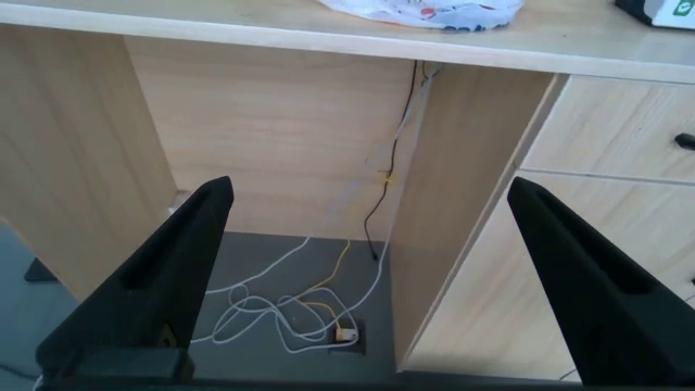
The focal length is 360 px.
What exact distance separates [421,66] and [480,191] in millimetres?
411

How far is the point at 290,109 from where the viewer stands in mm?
973

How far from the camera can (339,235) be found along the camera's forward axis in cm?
135.1

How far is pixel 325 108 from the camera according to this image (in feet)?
3.170

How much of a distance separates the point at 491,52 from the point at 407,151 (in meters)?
0.674

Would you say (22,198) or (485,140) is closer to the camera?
(485,140)

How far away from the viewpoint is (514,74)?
1.601 ft

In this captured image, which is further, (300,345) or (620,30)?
(300,345)

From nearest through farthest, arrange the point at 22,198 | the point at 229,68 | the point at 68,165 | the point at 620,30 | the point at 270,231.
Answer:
the point at 620,30
the point at 22,198
the point at 68,165
the point at 229,68
the point at 270,231

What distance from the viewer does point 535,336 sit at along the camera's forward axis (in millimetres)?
840

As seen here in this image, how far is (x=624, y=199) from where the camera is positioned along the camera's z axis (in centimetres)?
50.8

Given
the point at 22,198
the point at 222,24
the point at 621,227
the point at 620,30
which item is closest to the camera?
the point at 222,24

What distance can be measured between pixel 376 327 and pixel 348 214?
0.376 m

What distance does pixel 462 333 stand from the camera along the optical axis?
2.752 feet

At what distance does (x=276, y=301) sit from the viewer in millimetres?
1193

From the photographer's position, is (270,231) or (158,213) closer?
(158,213)

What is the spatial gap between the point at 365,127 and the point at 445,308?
0.515m

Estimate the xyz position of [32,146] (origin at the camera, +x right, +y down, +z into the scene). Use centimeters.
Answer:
(-54.9, -11.3, 65.1)

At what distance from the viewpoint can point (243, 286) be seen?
121.8cm

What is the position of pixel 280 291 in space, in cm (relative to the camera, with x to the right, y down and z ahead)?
(-21.2, 27.0, 121.5)

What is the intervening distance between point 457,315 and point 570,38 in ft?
1.821

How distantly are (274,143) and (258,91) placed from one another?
166mm

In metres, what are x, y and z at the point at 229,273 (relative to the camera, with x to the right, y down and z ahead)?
(-0.389, 0.215, 1.245)
